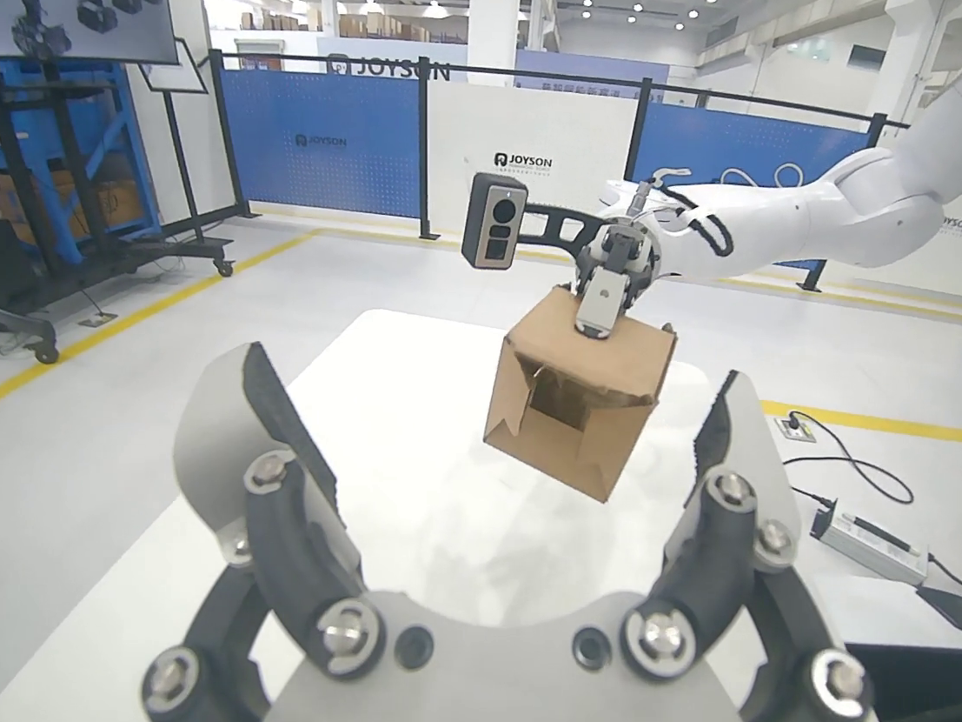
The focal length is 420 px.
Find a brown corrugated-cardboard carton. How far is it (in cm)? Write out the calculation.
Pixel: (571, 406)
Opposite edges: (501, 348), (645, 421)
Span in pixels = √((645 - 501)² + (421 - 348)²) = 161 px
Actual span ≈ 8.0 cm
Distance from the camera = focal length × actual span / span in pixels = 420 × 8.0 / 161 = 20.9 cm
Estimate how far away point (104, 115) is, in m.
2.099
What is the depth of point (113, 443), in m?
1.180
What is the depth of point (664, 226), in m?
0.362
